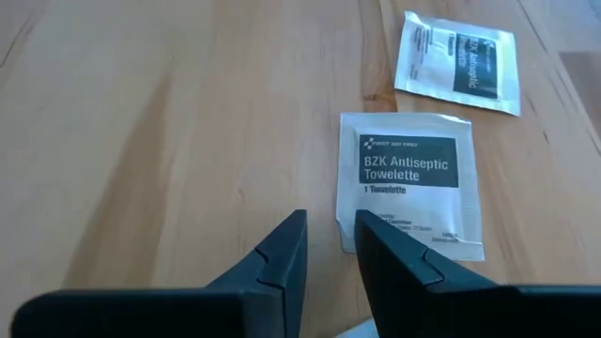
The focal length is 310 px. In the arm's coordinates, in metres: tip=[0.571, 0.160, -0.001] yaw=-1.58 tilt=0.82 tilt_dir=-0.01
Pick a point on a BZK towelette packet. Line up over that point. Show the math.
BZK towelette packet: pixel (410, 181)
Spot straight below the gripper: (333, 222)
Error right in the image: about 0.029 m
Error up in the image: about 0.013 m
Image right, in the arm's axes = (cos(yaw), sin(yaw)) = (cos(-1.58), sin(-1.58)) = (-0.009, -1.000)
Image up, in the arm's axes = (-sin(yaw), cos(yaw)) = (1.000, -0.009)
Move = error right * image right + error up * image up = 0.029 * (-0.009, -1.000) + 0.013 * (1.000, -0.009) = (0.013, -0.029) m
New position = tip + move = (0.571, 0.160) + (0.013, -0.029) = (0.584, 0.131) m
Distance to move = sqrt(0.013^2 + (-0.029)^2) = 0.032 m
Already lined up (within 0.02 m)? 0.032 >= 0.02, so no
